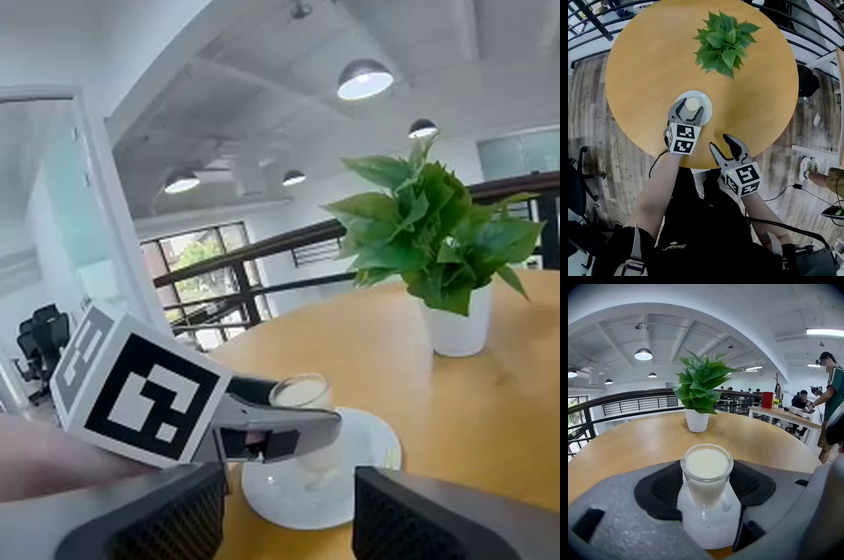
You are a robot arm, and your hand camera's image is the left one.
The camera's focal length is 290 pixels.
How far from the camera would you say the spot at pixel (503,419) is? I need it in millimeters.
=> Close to 214 millimeters.
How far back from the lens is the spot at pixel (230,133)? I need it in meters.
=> 5.235 meters.
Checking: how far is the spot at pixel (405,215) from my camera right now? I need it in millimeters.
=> Roughly 281 millimeters.
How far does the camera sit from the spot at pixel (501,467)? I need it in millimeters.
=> Maybe 166 millimeters.
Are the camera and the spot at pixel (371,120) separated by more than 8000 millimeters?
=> no
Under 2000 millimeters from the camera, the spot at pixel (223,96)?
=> no
